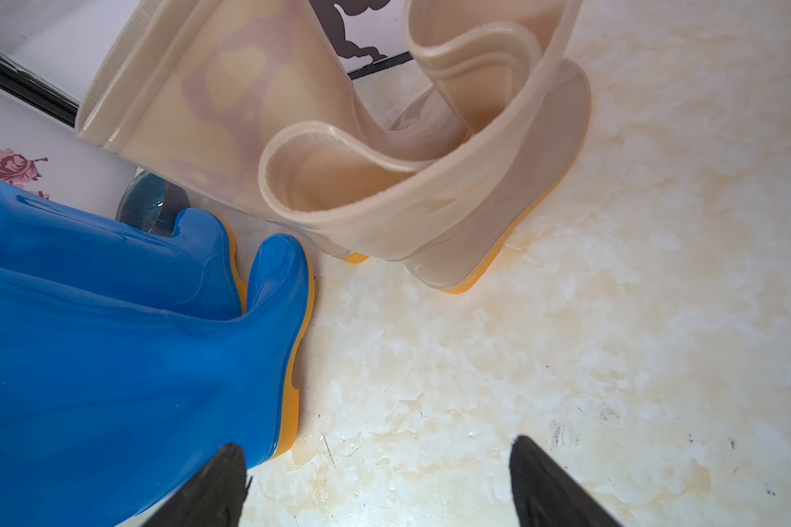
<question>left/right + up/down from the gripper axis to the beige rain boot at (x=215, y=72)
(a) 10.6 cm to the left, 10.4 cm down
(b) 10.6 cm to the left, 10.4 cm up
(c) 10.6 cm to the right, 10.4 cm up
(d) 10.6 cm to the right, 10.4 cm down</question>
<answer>(b)</answer>
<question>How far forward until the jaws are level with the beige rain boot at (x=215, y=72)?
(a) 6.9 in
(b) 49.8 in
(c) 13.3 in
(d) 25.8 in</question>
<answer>(a)</answer>
